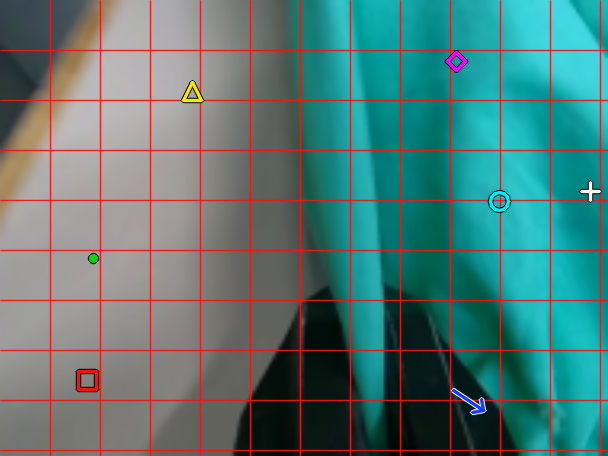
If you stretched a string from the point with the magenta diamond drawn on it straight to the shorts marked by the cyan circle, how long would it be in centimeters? 3.1 cm.
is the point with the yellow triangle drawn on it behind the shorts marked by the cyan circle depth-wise Yes.
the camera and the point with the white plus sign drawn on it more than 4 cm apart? Yes.
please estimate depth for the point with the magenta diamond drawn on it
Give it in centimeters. 9.7 cm.
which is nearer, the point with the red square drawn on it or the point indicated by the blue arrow The point indicated by the blue arrow.
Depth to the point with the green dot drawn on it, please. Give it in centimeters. 10.1 cm.
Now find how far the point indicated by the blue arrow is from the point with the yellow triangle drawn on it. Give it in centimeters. 10.9 cm.
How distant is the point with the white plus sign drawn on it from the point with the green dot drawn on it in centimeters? 10.2 cm.
